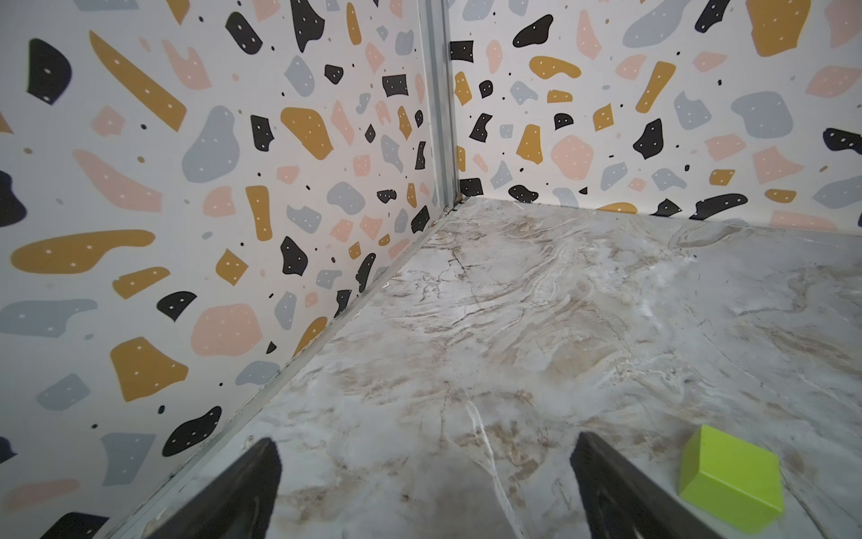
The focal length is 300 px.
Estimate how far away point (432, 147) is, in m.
0.514
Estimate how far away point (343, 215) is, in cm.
38.8
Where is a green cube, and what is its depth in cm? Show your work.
Location: (728, 470)
Edges: (717, 517), (748, 443)
Span in the image = √((748 − 717)² + (517 − 443)²) = 80 px
Physical span ≈ 3.9 cm
Distance = focal length × physical span ÷ span in the image = 300 × 3.9 ÷ 80 = 14.6 cm
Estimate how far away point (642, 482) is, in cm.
7.2
